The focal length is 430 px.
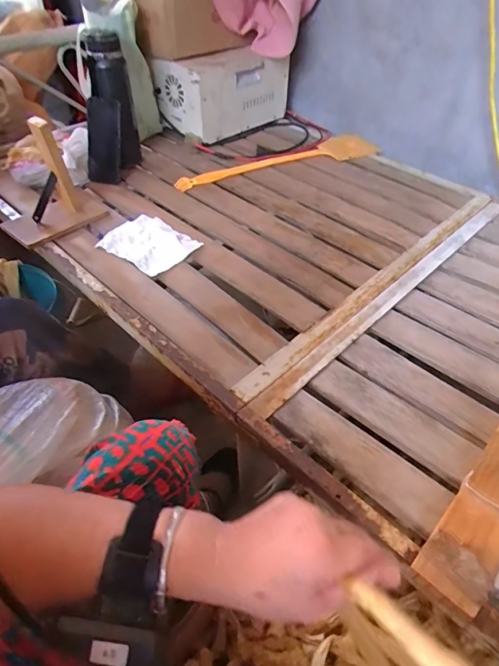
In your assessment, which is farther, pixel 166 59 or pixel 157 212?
pixel 166 59

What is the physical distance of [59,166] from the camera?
79.6 cm

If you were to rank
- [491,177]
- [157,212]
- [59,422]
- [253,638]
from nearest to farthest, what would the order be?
[253,638] < [59,422] < [157,212] < [491,177]

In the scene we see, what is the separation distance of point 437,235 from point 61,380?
708 millimetres

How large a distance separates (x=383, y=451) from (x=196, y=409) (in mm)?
531

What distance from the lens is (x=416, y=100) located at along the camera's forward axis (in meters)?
0.99

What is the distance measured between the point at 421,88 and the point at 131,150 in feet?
2.19

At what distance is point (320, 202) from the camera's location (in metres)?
0.92

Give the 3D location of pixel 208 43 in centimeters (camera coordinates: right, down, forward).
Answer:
(-9.8, -68.8, 101.2)

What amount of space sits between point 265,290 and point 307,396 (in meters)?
0.23

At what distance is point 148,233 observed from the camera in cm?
77.1

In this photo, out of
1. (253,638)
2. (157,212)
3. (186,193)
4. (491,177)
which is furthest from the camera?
(491,177)

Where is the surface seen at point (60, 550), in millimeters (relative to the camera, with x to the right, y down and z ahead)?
(-122, 141, 276)

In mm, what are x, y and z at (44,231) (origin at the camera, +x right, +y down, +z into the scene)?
(-375, -186, 777)

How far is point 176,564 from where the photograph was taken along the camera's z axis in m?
0.28

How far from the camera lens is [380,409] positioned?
21.13 inches

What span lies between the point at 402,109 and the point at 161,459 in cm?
100.7

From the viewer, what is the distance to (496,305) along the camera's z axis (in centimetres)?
68.1

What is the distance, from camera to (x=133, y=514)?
302 millimetres

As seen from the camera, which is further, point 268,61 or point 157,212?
point 268,61

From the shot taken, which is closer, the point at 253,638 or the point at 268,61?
the point at 253,638

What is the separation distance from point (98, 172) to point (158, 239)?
37.2 cm

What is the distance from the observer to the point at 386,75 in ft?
3.31
